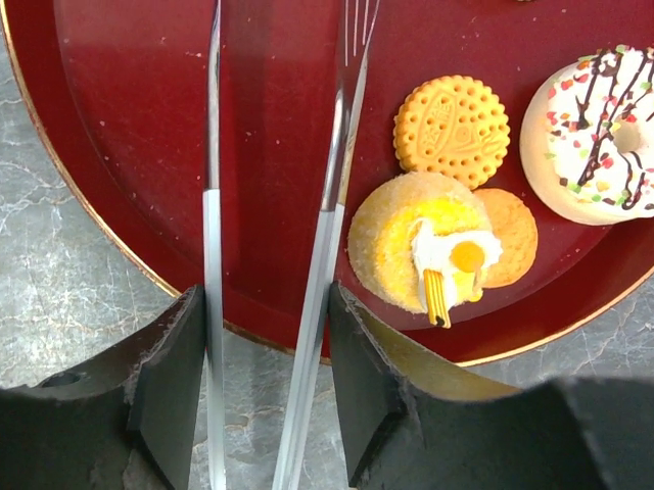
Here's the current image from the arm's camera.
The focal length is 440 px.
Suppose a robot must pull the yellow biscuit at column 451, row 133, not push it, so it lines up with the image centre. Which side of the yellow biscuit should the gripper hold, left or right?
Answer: left
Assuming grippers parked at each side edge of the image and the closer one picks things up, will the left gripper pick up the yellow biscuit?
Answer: no
